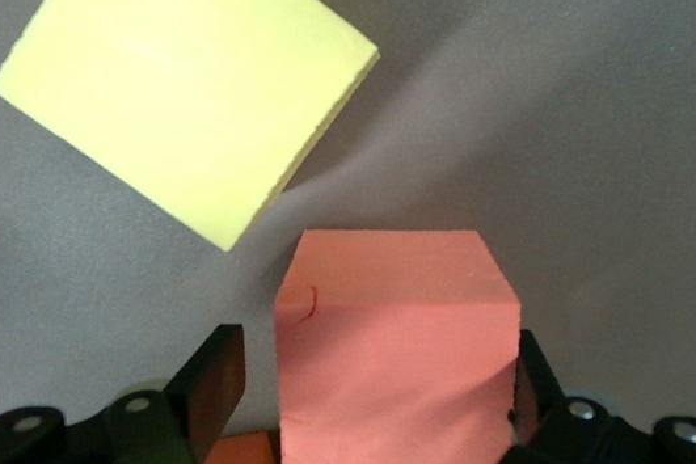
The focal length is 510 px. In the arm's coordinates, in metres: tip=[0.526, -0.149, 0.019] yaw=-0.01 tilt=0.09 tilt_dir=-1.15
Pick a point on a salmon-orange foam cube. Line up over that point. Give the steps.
Salmon-orange foam cube: at (396, 361)
Where the gripper would land: (374, 360)
Offset right in the picture: about 0.007 m
Offset up in the picture: about 0.018 m
Picture right, in the arm's axes = (cos(yaw), sin(yaw)) = (cos(-0.01), sin(-0.01)) = (1.000, -0.010)
Picture up, in the arm's axes = (-sin(yaw), cos(yaw)) = (0.010, 1.000)
Move = offset right * picture right + offset up * picture up = 0.007 * (1.000, -0.010) + 0.018 * (0.010, 1.000) = (0.007, 0.018) m
Goal = tip + move = (0.526, -0.149) + (0.007, 0.018) = (0.533, -0.131) m
Distance to move = sqrt(0.007^2 + 0.018^2) = 0.019 m
Lined up before moving (within 0.02 m)? 0.019 < 0.02, so yes
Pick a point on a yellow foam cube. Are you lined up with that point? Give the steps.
Yellow foam cube: at (181, 123)
Where the gripper would land: (374, 360)
Offset right in the picture: about -0.041 m
Offset up in the picture: about 0.080 m
Picture right, in the arm's axes = (cos(yaw), sin(yaw)) = (cos(-0.01), sin(-0.01)) = (1.000, -0.010)
Picture up, in the arm's axes = (-sin(yaw), cos(yaw)) = (0.010, 1.000)
Move = offset right * picture right + offset up * picture up = -0.041 * (1.000, -0.010) + 0.080 * (0.010, 1.000) = (-0.040, 0.080) m
Goal = tip + move = (0.526, -0.149) + (-0.040, 0.080) = (0.486, -0.069) m
Distance to move = sqrt((-0.040)^2 + 0.080^2) = 0.089 m
Lined up (within 0.02 m)? 0.089 >= 0.02, so no
